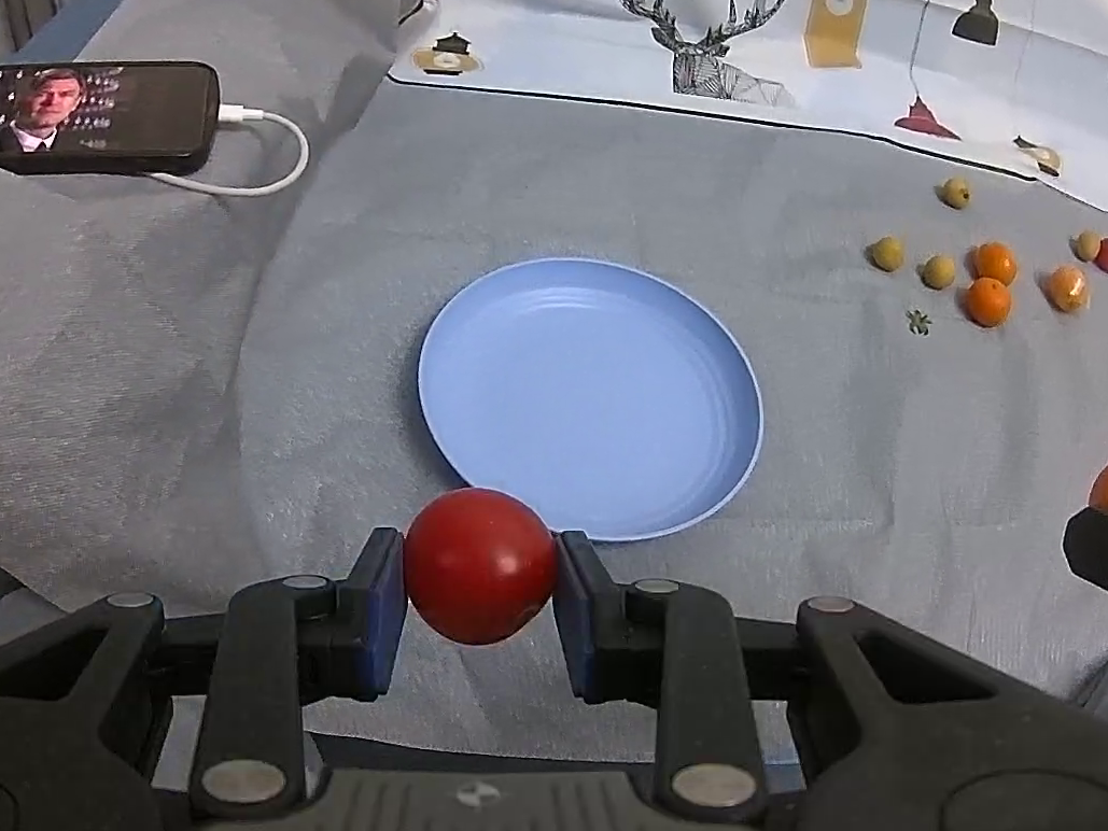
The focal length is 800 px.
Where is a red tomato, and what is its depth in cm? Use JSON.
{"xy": [479, 555], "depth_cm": 13.5}
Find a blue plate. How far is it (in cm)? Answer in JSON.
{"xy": [574, 385], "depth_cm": 46.6}
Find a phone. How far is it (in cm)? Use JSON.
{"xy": [30, 118], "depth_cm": 32.6}
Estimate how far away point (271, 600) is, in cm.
9.6
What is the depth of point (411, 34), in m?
0.693
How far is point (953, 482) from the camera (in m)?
0.441
